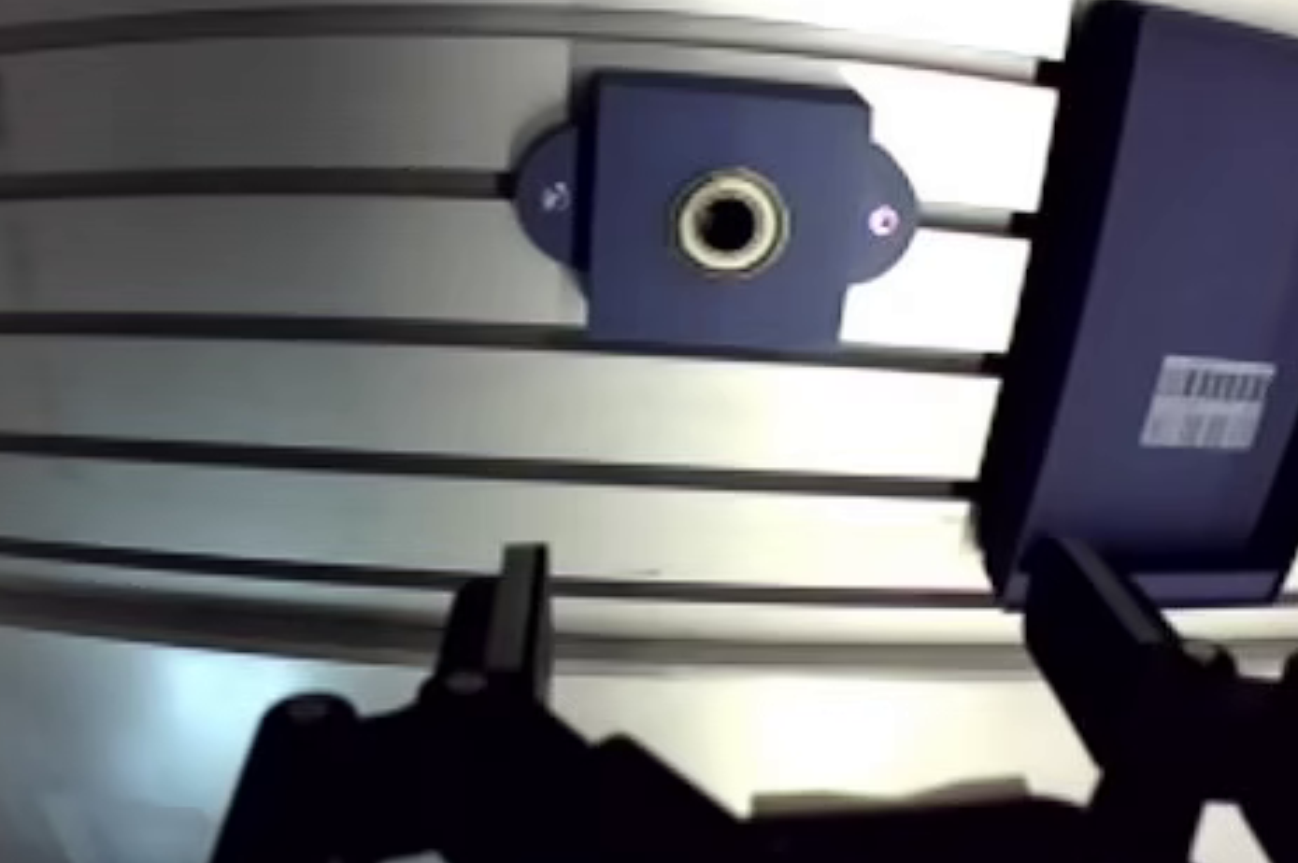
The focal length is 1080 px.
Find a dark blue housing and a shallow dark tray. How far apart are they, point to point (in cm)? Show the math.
Dark blue housing: at (651, 275), depth ≈ 30.1 cm
Shallow dark tray: at (1232, 189), depth ≈ 29.9 cm
Difference in the image plane ≈ 19.3 cm
Depth difference = 30.1 - 29.9 = 0.2 cm
Straight-line distance = sqrt(difference in the image plane^2 + depth difference^2) = sqrt(19.3^2 + 0.2^2) = 19.3 cm
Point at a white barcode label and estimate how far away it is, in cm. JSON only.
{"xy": [1206, 407], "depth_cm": 34.2}
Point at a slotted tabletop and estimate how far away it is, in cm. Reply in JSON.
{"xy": [208, 388], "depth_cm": 34.8}
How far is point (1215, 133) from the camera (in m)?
0.29
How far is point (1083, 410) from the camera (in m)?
0.34
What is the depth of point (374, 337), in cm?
34.2
